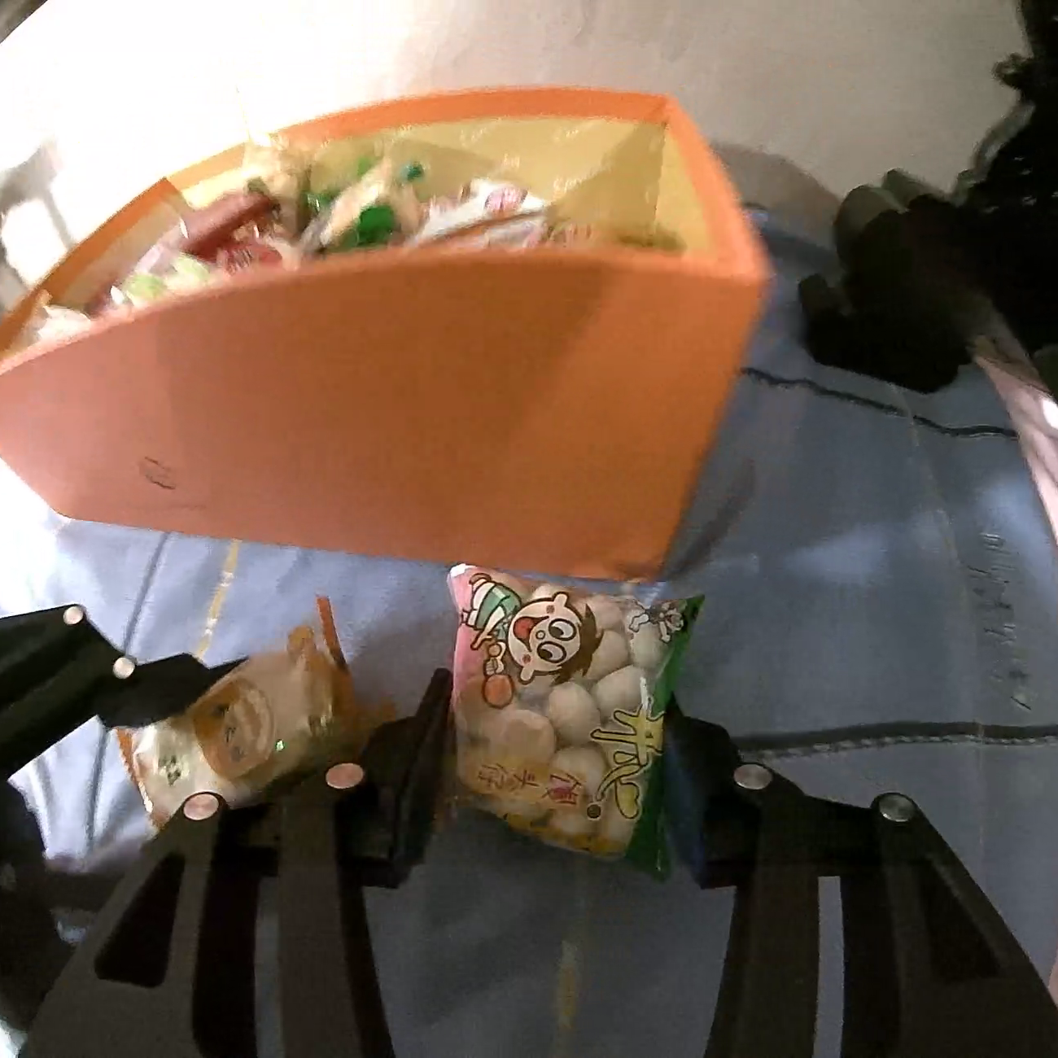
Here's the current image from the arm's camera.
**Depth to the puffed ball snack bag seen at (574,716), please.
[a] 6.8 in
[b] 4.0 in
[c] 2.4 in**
[b] 4.0 in

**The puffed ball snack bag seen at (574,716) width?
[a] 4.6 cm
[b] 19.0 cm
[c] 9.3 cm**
[a] 4.6 cm

